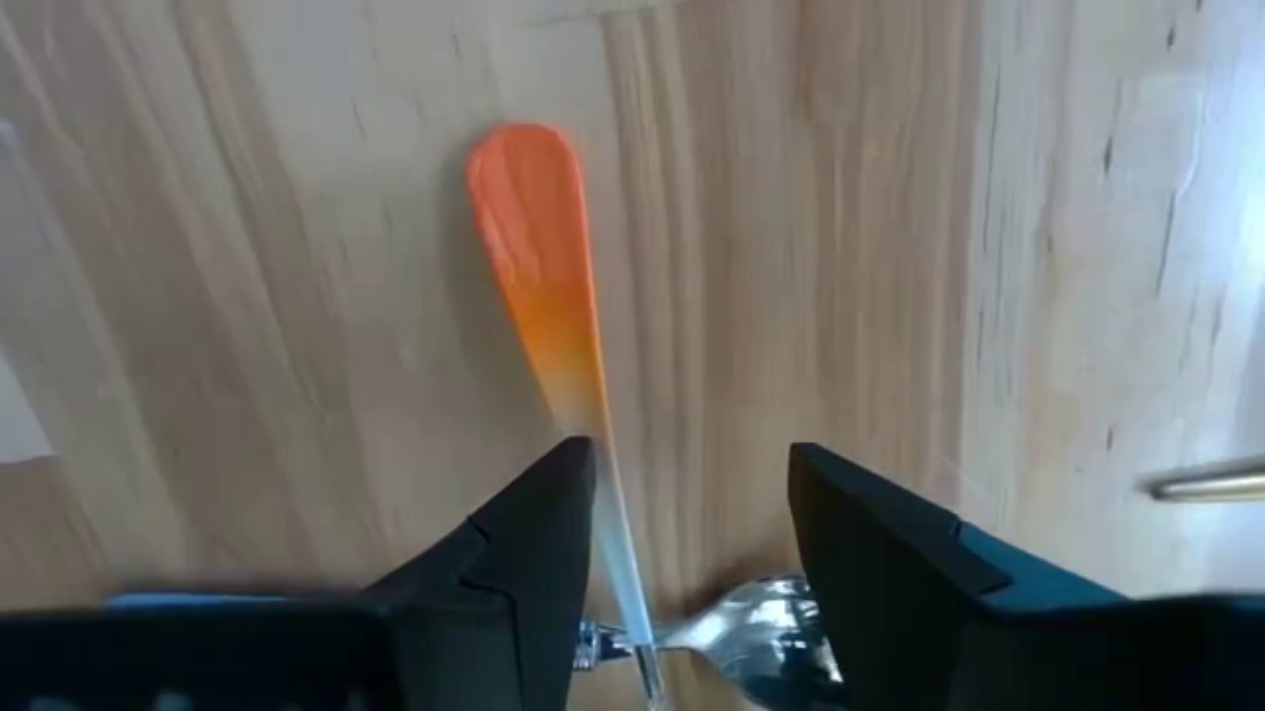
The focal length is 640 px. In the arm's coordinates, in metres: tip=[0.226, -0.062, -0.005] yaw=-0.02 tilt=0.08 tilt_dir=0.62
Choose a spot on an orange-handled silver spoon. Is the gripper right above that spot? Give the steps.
Orange-handled silver spoon: pixel (544, 297)
Going straight down, the gripper lands at: (698, 438)
Gap right in the picture ~ -0.028 m
Gap up in the picture ~ 0.027 m
Picture right, in the arm's axes = (cos(yaw), sin(yaw)) = (cos(-0.02), sin(-0.02)) = (1.000, -0.020)
Picture up, in the arm's axes = (-sin(yaw), cos(yaw)) = (0.020, 1.000)
Move = gap right * picture right + gap up * picture up = -0.028 * (1.000, -0.020) + 0.027 * (0.020, 1.000) = (-0.027, 0.028) m
New position = tip + move = (0.226, -0.062) + (-0.027, 0.028) = (0.199, -0.034) m
Distance to move = sqrt((-0.027)**2 + 0.028**2) = 0.039 m
Lined up (within 0.02 m)? 0.039 >= 0.02, so no
